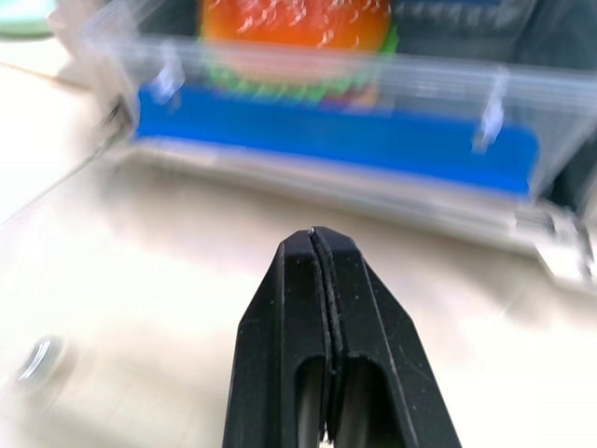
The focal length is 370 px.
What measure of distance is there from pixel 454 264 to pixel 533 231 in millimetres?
39

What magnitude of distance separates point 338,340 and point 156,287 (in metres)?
0.15

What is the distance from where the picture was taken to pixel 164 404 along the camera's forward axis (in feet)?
0.47

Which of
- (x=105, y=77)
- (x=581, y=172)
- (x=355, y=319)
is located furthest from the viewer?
(x=105, y=77)

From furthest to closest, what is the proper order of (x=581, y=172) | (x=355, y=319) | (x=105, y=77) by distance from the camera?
(x=105, y=77), (x=581, y=172), (x=355, y=319)

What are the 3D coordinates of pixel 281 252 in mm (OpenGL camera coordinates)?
(-2, -7, -77)

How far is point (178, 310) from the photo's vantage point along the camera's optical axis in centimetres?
17.5

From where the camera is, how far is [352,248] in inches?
3.02

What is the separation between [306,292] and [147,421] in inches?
4.46

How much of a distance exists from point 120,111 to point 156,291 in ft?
0.32

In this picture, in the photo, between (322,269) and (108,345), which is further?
(108,345)

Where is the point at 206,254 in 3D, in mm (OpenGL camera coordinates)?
(-46, -18, -196)

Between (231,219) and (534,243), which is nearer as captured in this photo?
(534,243)

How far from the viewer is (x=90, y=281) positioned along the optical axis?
0.19m

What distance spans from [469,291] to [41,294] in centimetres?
21.0

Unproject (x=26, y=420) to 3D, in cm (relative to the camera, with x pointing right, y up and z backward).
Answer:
(-10.4, -7.8, -14.2)

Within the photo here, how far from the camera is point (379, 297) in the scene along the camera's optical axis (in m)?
0.07

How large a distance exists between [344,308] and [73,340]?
0.506ft

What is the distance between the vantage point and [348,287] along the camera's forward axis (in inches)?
2.61

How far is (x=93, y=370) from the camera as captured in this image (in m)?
0.15

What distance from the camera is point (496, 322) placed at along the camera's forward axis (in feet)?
0.52

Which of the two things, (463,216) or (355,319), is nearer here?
(355,319)

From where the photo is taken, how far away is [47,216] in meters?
0.22
